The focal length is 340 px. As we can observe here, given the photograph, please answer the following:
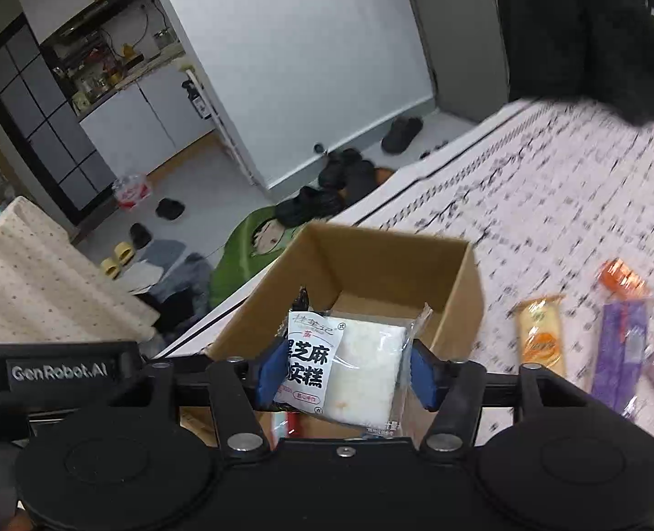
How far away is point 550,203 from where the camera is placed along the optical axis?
31.7 cm

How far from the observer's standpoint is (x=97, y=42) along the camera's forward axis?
171.0 cm

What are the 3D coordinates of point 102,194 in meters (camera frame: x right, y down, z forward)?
(-1.956, -0.602, 2.431)

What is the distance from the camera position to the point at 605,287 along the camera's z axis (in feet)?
0.77

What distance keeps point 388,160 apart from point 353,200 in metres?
0.31

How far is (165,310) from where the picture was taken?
110.2cm

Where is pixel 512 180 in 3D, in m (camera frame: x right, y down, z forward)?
(0.229, -0.106, 0.367)

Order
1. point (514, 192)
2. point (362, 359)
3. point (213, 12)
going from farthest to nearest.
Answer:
point (213, 12), point (514, 192), point (362, 359)

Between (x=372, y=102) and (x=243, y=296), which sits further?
(x=372, y=102)

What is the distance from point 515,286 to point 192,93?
4.901ft

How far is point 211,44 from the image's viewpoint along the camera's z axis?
0.94 m

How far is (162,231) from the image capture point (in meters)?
1.63

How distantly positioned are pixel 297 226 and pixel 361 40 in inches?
31.75

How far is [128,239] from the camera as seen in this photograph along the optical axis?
5.698 feet

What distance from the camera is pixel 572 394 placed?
0.06 m

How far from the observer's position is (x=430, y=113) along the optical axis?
147.8 centimetres

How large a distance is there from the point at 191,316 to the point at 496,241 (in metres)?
1.01

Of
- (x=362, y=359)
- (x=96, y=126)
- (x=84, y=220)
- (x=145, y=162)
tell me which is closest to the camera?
(x=362, y=359)

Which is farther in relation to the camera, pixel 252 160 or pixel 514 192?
pixel 252 160

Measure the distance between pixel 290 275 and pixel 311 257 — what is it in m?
0.03

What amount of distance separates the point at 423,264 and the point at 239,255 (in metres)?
1.05

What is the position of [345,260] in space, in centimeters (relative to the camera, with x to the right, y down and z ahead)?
(1.7, -0.5, 31.3)

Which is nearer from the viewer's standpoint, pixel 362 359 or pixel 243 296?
pixel 362 359
